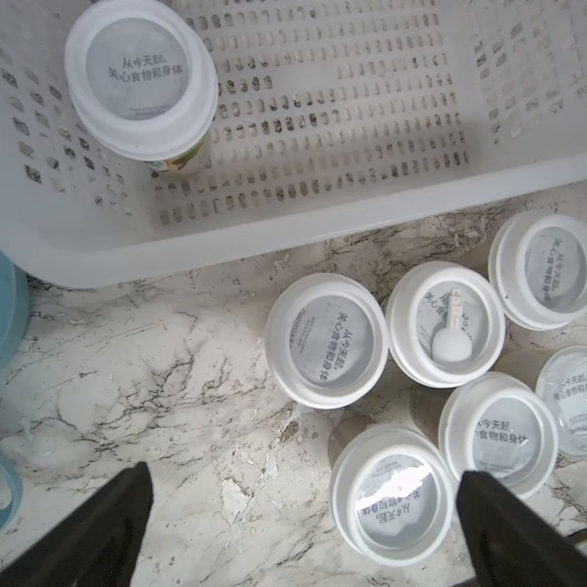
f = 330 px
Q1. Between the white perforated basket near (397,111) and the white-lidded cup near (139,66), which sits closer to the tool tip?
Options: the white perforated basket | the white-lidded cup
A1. the white-lidded cup

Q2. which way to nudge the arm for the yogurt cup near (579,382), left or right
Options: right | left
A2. right

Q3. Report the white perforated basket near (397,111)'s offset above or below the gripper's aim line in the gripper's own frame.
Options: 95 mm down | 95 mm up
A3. 95 mm up

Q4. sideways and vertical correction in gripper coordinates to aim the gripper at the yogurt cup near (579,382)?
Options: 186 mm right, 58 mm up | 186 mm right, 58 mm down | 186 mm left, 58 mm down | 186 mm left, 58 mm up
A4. 186 mm right, 58 mm down

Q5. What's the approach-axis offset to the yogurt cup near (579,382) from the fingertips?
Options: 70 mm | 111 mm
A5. 111 mm

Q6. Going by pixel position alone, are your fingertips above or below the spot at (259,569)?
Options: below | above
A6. above

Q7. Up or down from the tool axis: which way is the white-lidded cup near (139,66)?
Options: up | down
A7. up

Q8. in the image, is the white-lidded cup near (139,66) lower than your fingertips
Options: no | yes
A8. no

